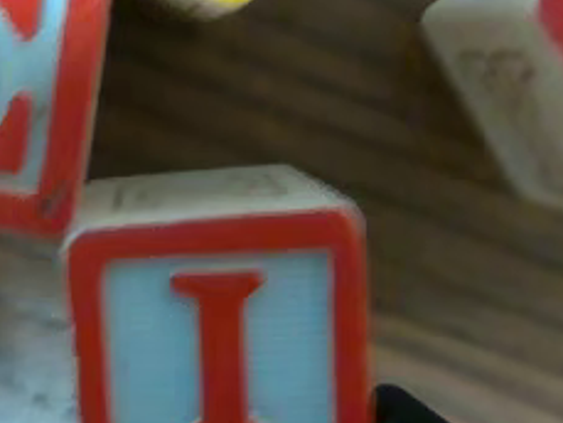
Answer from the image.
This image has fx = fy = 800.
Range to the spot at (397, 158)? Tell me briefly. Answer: Along the camera's viewing axis, the spot at (397, 158) is 115 mm out.
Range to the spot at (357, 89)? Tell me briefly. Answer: Along the camera's viewing axis, the spot at (357, 89) is 112 mm out.
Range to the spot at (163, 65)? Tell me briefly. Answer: Along the camera's viewing axis, the spot at (163, 65) is 106 mm out.
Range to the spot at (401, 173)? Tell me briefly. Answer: Along the camera's viewing axis, the spot at (401, 173) is 115 mm out.
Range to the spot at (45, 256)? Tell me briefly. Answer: Along the camera's viewing axis, the spot at (45, 256) is 108 mm out.
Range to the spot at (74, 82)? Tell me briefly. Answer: Along the camera's viewing axis, the spot at (74, 82) is 76 mm out.
